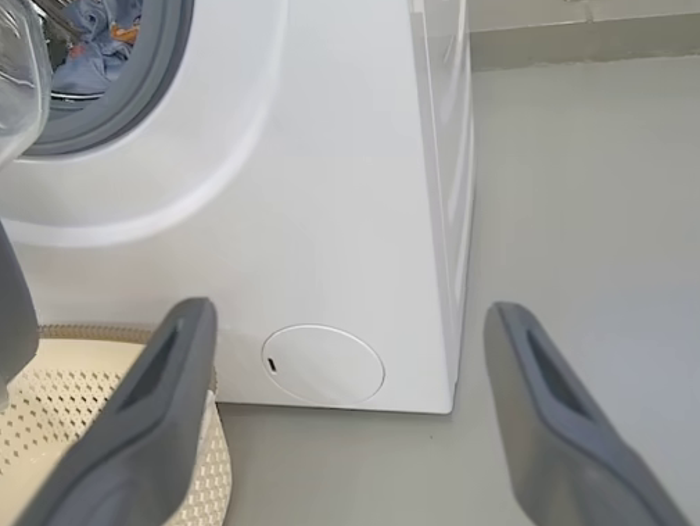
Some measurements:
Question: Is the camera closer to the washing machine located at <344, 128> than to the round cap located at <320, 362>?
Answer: Yes

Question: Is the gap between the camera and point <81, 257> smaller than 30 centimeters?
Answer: No

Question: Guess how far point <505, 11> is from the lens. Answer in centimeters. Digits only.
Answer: 112.2

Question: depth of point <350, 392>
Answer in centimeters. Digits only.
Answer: 60.1

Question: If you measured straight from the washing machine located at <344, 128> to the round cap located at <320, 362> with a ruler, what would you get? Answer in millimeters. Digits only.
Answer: 230

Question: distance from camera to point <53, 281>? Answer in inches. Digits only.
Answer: 22.6

